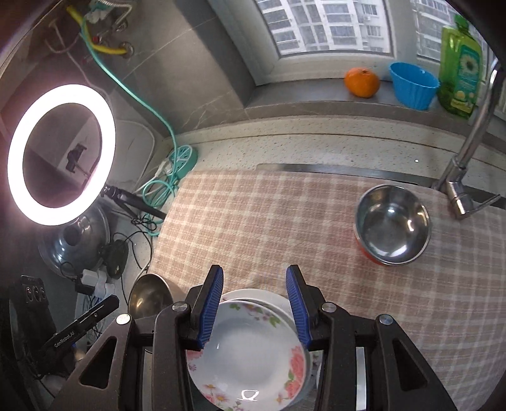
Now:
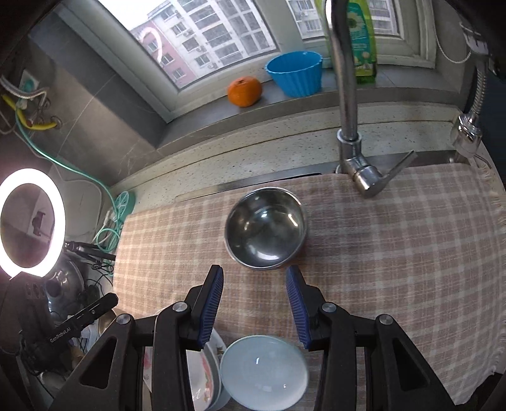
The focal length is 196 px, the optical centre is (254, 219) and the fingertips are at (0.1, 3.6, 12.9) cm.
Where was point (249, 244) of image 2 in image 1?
[367, 236]
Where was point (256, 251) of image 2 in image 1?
[373, 245]
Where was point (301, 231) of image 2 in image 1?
[416, 237]
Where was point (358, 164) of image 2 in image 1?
[459, 190]
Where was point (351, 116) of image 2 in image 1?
[470, 149]
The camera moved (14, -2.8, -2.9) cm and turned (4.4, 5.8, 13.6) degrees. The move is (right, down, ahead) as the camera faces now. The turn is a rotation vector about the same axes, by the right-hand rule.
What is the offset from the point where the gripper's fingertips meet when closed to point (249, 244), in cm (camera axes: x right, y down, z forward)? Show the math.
Same point in image 1: (367, 236)
Lens distortion: too large to triangulate
Depth by eye ≈ 27.5 cm
Right of the camera = (x − centre x) × depth ÷ focal length = (249 − 254) × 27.5 ÷ 196 = -0.7 cm
Down from the camera = (y − centre y) × depth ÷ focal length = (244 − 219) × 27.5 ÷ 196 = 3.5 cm
Offset = (right, down, depth) − fingertips = (-0.7, 3.5, 27.5) − (0.1, 3.6, 12.9) = (-0.8, -0.1, 14.6) cm
Between the fingers? no
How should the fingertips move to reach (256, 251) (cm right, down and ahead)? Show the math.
Same point in image 1: (373, 245)
Lens distortion: too large to triangulate
Depth by eye ≈ 27.0 cm
Right of the camera = (x − centre x) × depth ÷ focal length = (256 − 254) × 27.0 ÷ 196 = 0.3 cm
Down from the camera = (y − centre y) × depth ÷ focal length = (251 − 219) × 27.0 ÷ 196 = 4.4 cm
Offset = (right, down, depth) − fingertips = (0.3, 4.4, 27.0) − (0.1, 3.6, 12.9) = (0.2, 0.8, 14.1) cm
Between the fingers? no
